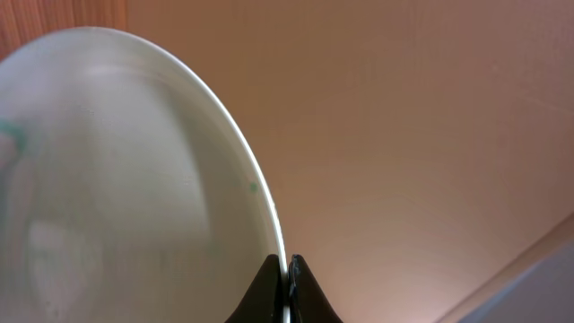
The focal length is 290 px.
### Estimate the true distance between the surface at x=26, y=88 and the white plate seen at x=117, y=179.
7.2 centimeters.

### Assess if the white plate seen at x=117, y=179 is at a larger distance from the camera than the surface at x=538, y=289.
No.

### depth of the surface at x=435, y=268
51.3 centimeters.

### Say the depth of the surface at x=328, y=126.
43.3 centimeters.

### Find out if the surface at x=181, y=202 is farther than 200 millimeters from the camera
No.

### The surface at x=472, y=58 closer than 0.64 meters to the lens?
Yes.

